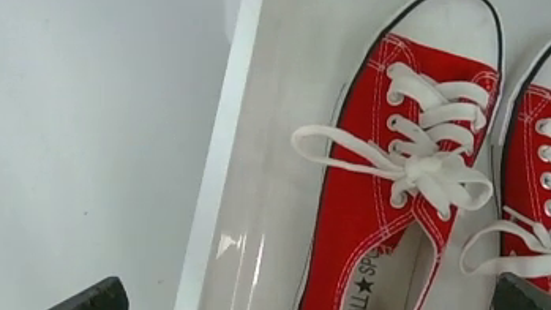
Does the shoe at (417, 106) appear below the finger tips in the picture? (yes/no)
No.
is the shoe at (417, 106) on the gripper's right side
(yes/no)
yes
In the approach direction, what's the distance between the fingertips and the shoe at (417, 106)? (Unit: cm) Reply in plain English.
Along where the gripper points, the separation between its tips and the shoe at (417, 106) is 18.0cm.
